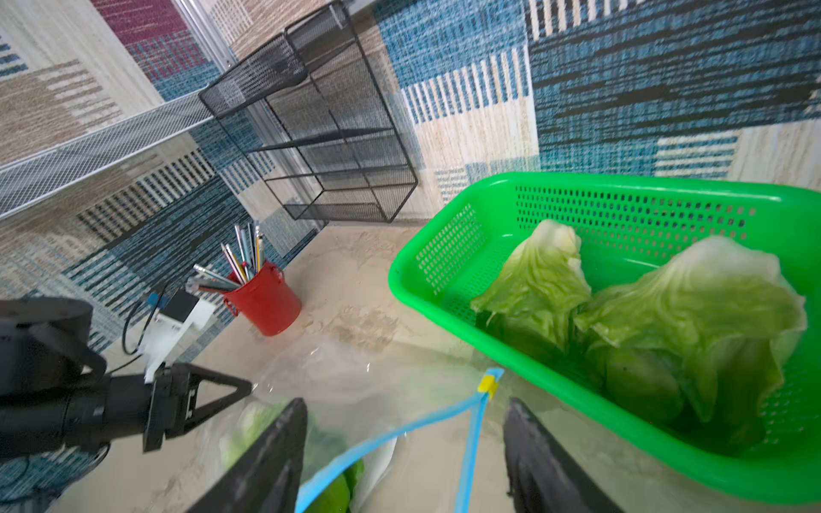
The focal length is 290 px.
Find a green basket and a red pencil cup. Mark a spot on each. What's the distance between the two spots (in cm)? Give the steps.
Green basket: at (637, 218), depth ≈ 34.5 cm
Red pencil cup: at (266, 300), depth ≈ 52.2 cm
Gap across the image ≈ 54.3 cm
Depth gap = 52.2 - 34.5 = 17.7 cm
Distance = √(gap across the image² + depth gap²) = √(54.3² + 17.7²) = 57.1 cm
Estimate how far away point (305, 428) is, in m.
0.092
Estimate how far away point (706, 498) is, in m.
0.213
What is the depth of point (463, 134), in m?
0.499
